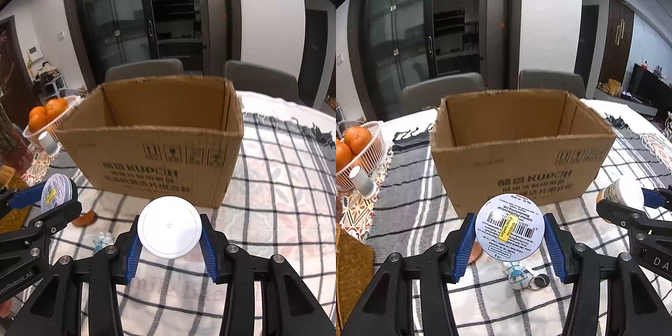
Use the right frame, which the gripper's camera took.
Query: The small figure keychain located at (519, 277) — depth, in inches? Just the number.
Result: 7
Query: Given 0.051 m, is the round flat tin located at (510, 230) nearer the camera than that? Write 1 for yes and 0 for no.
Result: 0
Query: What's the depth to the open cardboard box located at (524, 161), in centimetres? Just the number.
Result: 18
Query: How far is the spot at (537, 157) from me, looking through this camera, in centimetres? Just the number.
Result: 18
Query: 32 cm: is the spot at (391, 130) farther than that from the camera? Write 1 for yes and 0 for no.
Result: 1
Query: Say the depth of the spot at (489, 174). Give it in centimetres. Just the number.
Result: 18
